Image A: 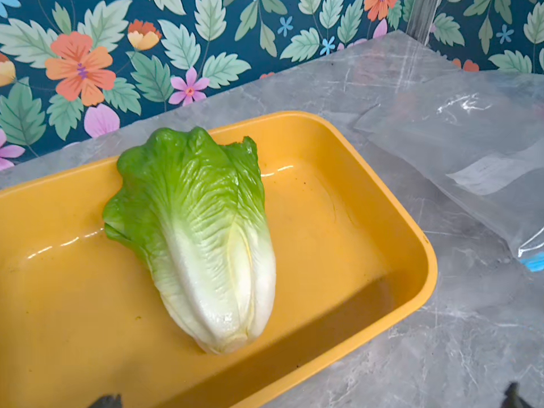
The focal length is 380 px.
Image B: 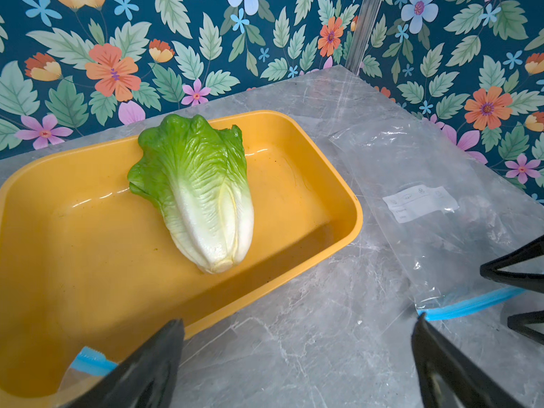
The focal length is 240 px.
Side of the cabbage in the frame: left.
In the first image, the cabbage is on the left.
